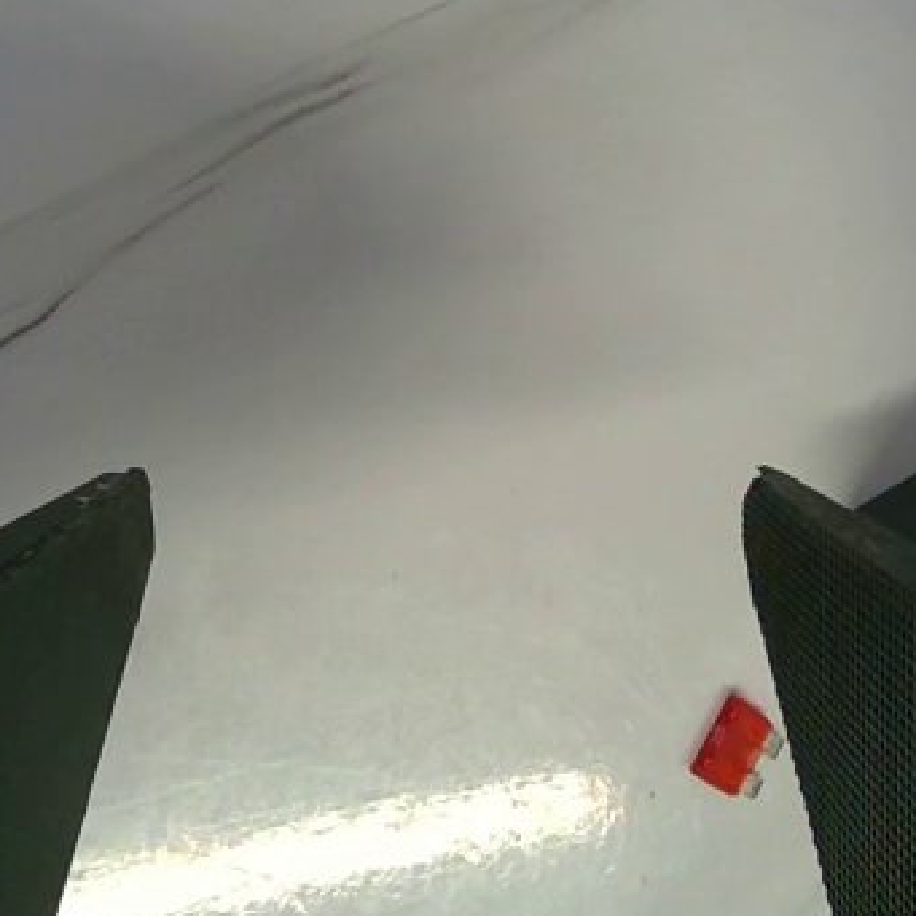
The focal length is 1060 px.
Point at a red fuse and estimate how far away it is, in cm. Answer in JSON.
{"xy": [742, 731], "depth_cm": 22.7}
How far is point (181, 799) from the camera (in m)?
0.182
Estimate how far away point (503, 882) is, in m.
0.207
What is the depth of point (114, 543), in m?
0.139
